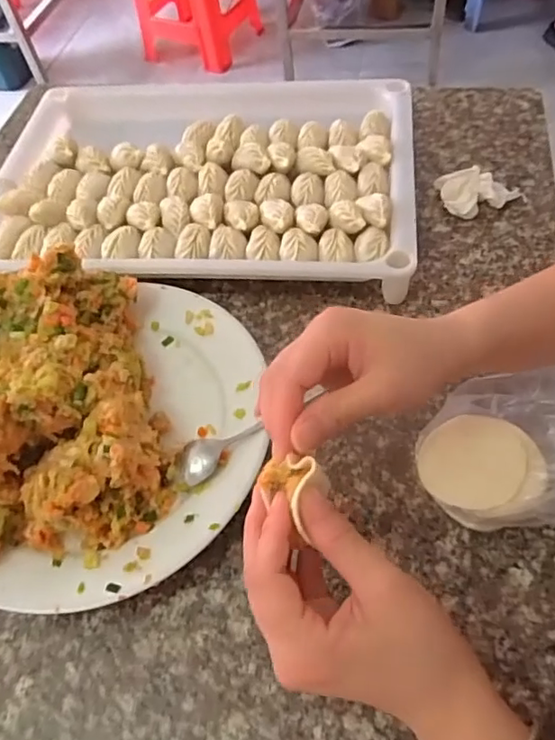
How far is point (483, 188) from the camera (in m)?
0.50
